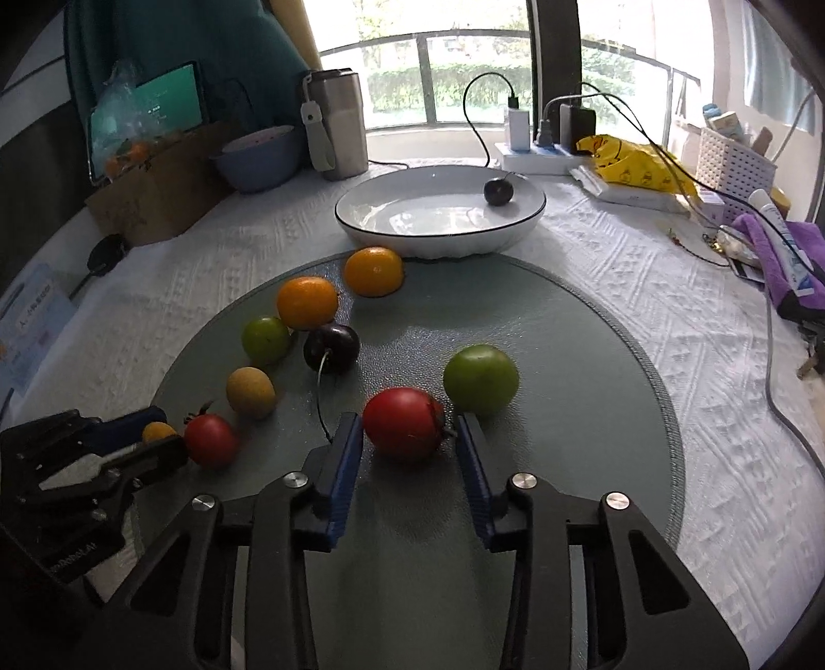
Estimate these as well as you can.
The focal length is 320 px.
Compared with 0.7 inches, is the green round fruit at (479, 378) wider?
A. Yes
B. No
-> A
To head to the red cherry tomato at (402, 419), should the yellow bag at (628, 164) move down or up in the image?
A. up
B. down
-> B
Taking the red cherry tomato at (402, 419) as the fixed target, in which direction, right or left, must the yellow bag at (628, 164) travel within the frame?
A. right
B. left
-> B
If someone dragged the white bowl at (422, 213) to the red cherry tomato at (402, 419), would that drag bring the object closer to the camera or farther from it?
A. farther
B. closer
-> B
